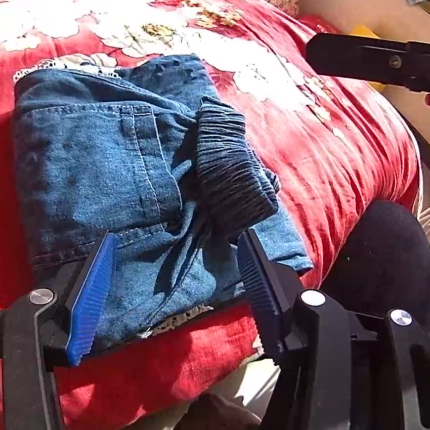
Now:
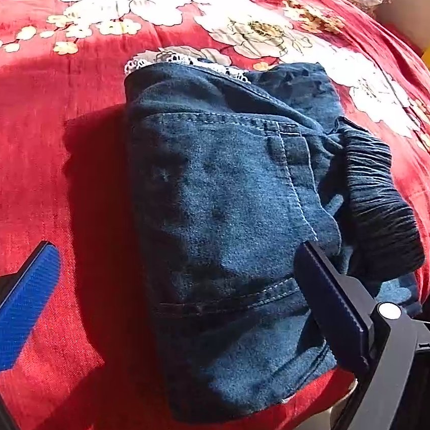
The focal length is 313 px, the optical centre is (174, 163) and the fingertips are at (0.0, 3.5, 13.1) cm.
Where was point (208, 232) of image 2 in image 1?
[63, 195]
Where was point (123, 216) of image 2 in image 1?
[16, 196]
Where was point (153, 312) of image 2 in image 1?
[33, 266]
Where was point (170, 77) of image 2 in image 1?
[43, 81]
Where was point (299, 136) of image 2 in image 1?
[150, 115]
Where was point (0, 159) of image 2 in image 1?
out of view
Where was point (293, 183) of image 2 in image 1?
[141, 153]
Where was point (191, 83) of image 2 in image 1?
[60, 83]
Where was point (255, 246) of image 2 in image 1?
[102, 203]
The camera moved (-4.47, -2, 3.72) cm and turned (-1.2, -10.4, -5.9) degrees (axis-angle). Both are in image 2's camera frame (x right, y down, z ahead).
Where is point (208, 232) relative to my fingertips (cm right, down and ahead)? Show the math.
In image 1: (63, 195)
Lens distortion: too large to triangulate
Depth by eye ≈ 12.8 cm
Right of the camera = (x - centre x) × depth / focal length = (208 - 174) × 12.8 / 313 = 1.4 cm
Down from the camera = (y - centre y) × depth / focal length = (232 - 163) × 12.8 / 313 = 2.8 cm
From the fingertips = (right, down, depth) - fingertips = (1.4, 2.8, 12.8) - (0.0, 3.5, 13.1) = (1.4, -0.7, -0.3) cm
Between the fingers? yes
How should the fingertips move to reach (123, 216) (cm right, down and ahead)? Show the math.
In image 1: (16, 196)
Lens distortion: too large to triangulate
Depth by eye ≈ 17.0 cm
Right of the camera = (x - centre x) × depth / focal length = (123 - 174) × 17.0 / 313 = -2.8 cm
Down from the camera = (y - centre y) × depth / focal length = (216 - 163) × 17.0 / 313 = 2.9 cm
From the fingertips = (right, down, depth) - fingertips = (-2.8, 2.9, 17.0) - (0.0, 3.5, 13.1) = (-2.8, -0.6, 3.9) cm
Between the fingers? no
